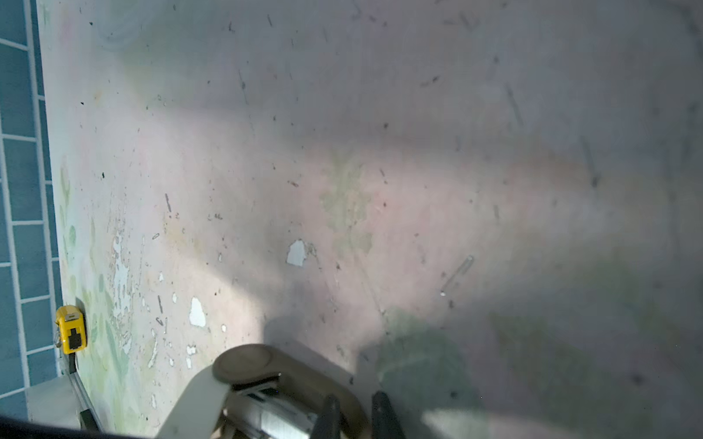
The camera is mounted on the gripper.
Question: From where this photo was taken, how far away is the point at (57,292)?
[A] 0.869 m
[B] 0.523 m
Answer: B

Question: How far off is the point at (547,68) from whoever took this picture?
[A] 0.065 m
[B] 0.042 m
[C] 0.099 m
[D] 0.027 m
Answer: A

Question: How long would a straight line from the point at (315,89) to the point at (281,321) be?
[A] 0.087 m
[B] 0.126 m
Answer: A

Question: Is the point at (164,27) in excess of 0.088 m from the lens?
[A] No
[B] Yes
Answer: B

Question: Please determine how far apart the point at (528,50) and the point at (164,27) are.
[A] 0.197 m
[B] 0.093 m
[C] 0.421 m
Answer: A

